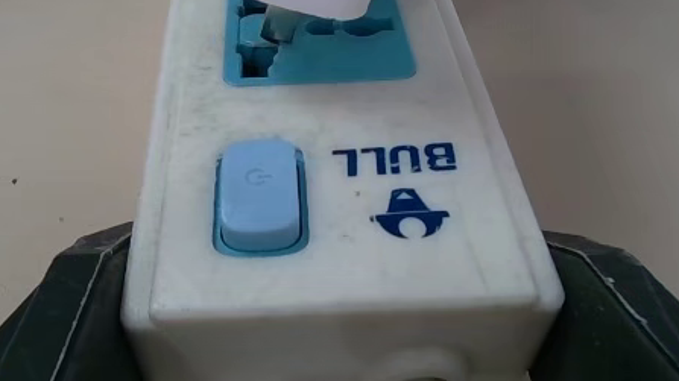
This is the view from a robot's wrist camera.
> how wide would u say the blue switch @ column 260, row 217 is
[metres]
~0.011 m.
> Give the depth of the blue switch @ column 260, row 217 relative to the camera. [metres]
~0.075 m.
